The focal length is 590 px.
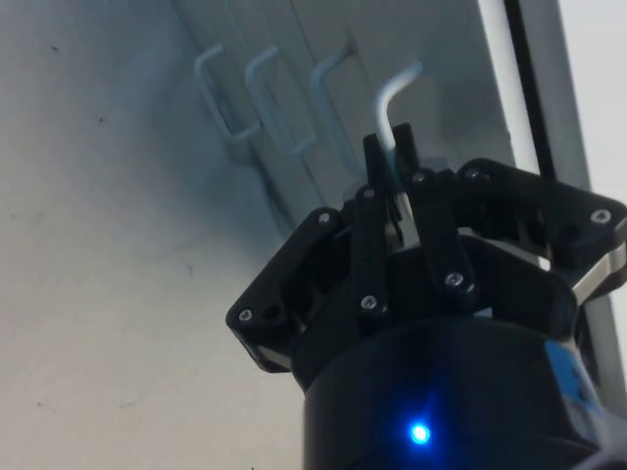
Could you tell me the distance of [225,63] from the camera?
0.44 meters

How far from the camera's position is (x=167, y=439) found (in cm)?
56.7

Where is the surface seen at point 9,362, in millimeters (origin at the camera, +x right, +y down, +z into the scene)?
(-240, 92, 470)

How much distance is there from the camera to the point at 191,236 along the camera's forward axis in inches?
20.57

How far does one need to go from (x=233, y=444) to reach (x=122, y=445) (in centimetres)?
11.6

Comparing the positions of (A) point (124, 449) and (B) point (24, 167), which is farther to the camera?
(A) point (124, 449)

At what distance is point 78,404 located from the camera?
51.1 centimetres

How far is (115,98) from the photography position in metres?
0.46

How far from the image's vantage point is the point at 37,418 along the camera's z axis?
0.49 meters

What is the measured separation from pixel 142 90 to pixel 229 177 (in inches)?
4.06

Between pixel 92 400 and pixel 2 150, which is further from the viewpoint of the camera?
pixel 92 400

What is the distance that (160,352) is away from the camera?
53.9cm

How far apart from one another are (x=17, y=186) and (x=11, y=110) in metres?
0.06

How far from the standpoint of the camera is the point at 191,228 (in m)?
0.52

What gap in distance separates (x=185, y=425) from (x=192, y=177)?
0.24 metres

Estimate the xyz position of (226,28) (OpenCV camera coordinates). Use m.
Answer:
(-0.059, -0.144, 0.397)

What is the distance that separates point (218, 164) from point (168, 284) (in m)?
0.11

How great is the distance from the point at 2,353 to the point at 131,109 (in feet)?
0.70

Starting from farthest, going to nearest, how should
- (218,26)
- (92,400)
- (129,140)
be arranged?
(92,400) > (129,140) > (218,26)

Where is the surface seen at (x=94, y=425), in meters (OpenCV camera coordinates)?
(-0.192, 0.157, 0.524)

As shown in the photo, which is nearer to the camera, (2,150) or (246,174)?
(2,150)

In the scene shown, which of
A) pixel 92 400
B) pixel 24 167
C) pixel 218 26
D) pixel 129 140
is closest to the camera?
pixel 218 26

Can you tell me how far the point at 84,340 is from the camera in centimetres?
49.8
